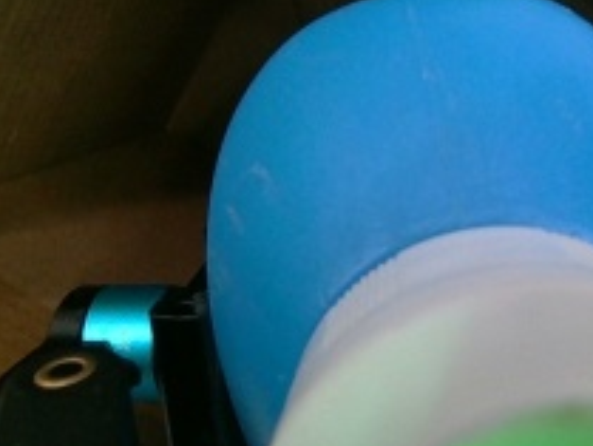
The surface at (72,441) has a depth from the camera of 6.5 centimetres.
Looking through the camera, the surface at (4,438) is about 6.6 centimetres away.
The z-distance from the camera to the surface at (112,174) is 18.4 centimetres.
